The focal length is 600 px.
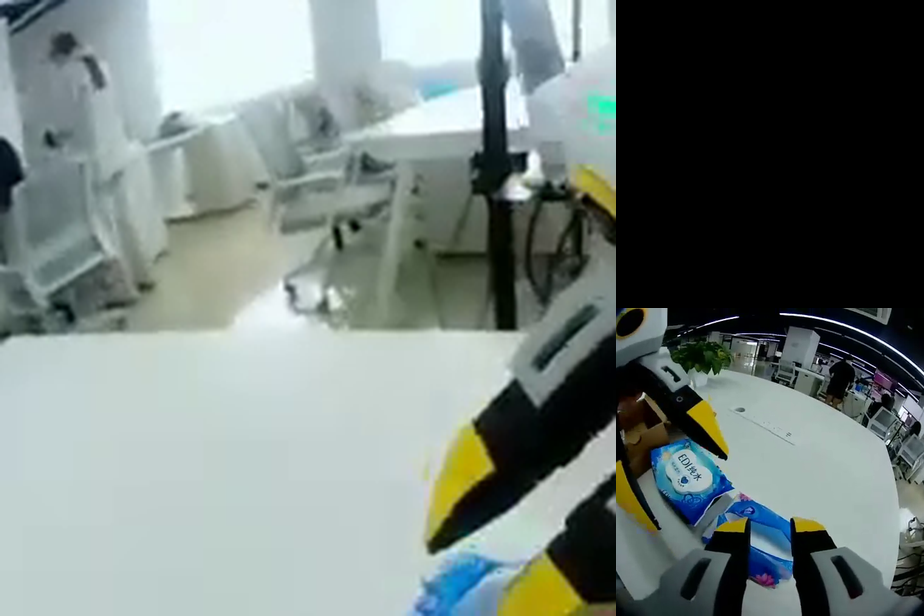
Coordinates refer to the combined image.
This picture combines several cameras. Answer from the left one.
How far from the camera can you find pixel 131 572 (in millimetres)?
378

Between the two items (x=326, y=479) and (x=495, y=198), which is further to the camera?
(x=495, y=198)

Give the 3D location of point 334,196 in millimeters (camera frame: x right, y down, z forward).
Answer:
(101, -489, 2638)

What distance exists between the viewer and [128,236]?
3435 mm

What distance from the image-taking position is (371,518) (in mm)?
365

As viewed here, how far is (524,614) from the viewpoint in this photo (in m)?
0.143

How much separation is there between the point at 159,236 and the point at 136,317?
105.4 centimetres

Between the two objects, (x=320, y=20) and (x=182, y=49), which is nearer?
(x=320, y=20)

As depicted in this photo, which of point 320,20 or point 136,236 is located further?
point 320,20

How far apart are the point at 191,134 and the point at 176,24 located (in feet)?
4.436

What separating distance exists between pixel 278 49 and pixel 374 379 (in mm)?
4655

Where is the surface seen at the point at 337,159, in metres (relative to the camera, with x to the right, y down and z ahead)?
(0.112, -0.711, 2.856)

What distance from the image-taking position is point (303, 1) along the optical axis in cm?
442.0

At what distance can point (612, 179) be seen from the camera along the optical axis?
9.5 centimetres

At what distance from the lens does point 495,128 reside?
28.95 inches

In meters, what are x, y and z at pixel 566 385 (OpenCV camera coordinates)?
(0.075, 0.022, 0.161)

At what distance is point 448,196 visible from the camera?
7.852ft

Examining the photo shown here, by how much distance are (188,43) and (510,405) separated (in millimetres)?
5371

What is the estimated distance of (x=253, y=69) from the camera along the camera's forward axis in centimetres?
474.8

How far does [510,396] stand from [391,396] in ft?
1.029

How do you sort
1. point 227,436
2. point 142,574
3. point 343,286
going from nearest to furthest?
point 142,574, point 227,436, point 343,286

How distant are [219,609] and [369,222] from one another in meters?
2.539

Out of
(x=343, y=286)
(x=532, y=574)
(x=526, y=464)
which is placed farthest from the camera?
(x=343, y=286)
